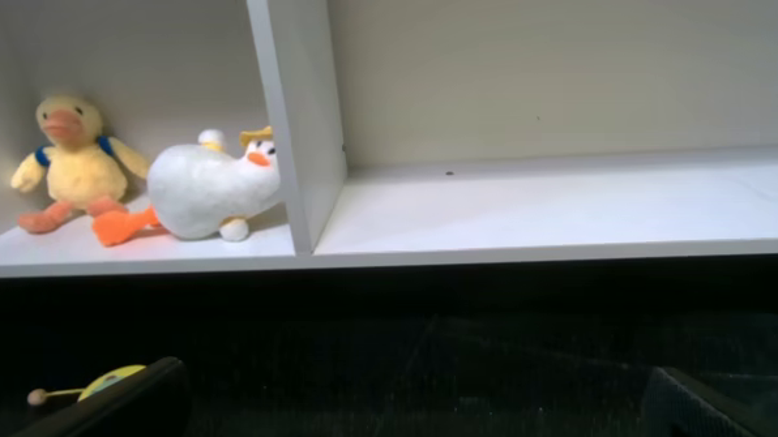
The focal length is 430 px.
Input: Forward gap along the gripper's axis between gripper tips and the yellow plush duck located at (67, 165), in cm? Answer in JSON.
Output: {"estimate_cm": 31.0}
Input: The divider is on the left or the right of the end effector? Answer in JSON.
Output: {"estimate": "left"}
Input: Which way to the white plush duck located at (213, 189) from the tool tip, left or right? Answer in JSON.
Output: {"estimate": "left"}
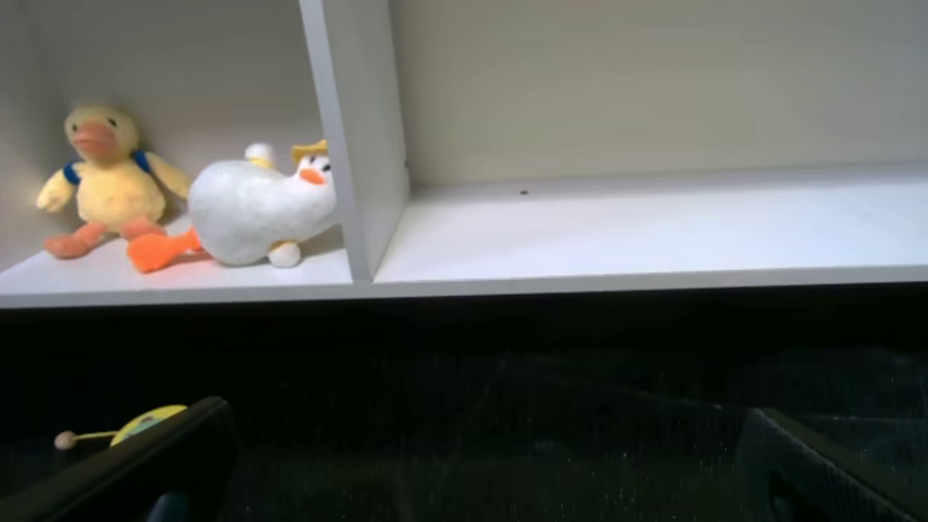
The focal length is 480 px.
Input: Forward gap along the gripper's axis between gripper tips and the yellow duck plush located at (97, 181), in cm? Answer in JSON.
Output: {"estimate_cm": 31.1}
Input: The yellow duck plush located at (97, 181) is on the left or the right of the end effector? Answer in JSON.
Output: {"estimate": "left"}
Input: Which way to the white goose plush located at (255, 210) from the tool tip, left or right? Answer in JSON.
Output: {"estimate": "left"}
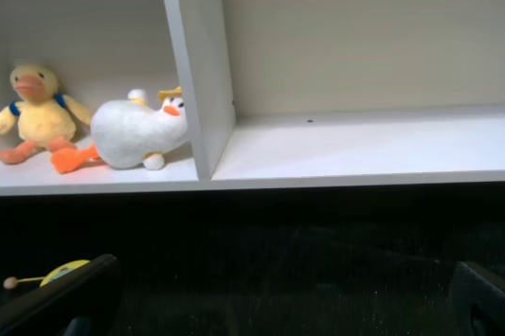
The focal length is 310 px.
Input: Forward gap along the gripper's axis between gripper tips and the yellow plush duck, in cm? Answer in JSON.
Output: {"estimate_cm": 31.3}
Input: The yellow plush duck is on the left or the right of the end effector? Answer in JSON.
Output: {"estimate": "left"}
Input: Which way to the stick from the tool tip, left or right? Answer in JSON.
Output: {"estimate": "left"}
